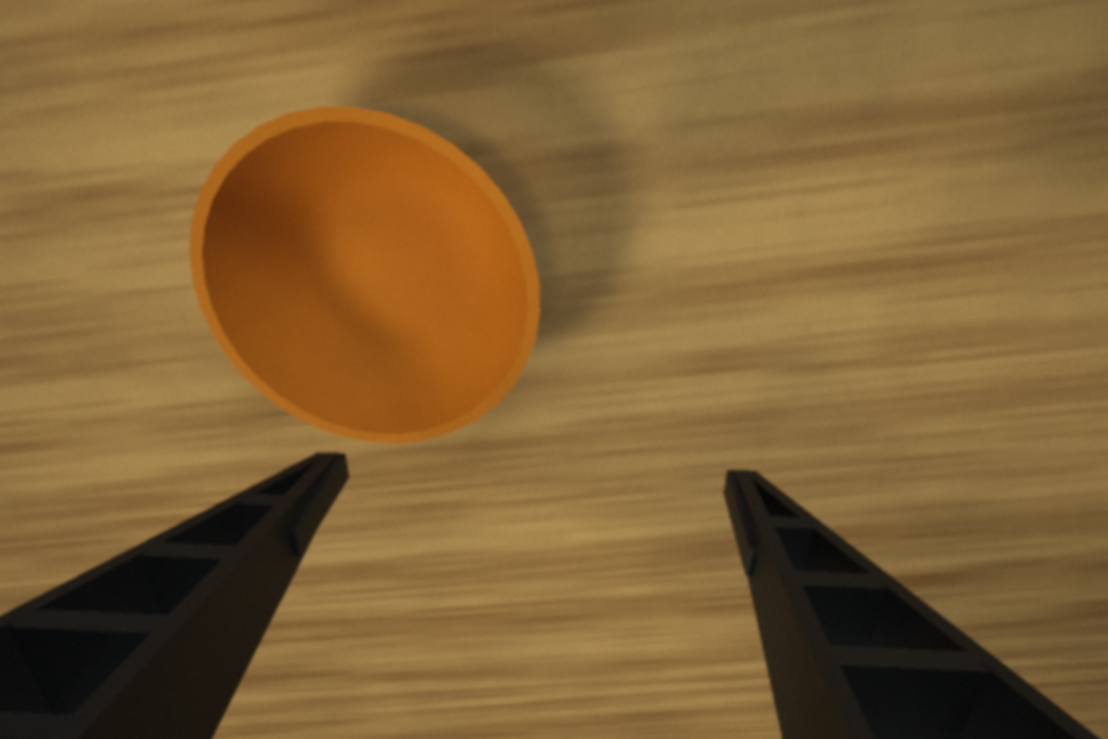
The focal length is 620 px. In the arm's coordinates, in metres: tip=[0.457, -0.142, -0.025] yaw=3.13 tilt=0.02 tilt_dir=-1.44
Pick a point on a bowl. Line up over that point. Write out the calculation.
Bowl: at (364, 275)
Going straight down, the gripper lands at: (562, 326)
Error right in the picture: about -0.055 m
Error up in the picture: about 0.014 m
Picture right, in the arm's axes = (cos(yaw), sin(yaw)) = (cos(3.13), sin(3.13)) = (-1.000, 0.012)
Picture up, in the arm's axes = (-sin(yaw), cos(yaw)) = (-0.012, -1.000)
Move = error right * picture right + error up * picture up = -0.055 * (-1.000, 0.012) + 0.014 * (-0.012, -1.000) = (0.055, -0.015) m
Goal = tip + move = (0.457, -0.142) + (0.055, -0.015) = (0.512, -0.157) m
Distance to move = sqrt(0.055^2 + (-0.015)^2) = 0.057 m
Lined up already (within 0.02 m)? 0.057 >= 0.02, so no
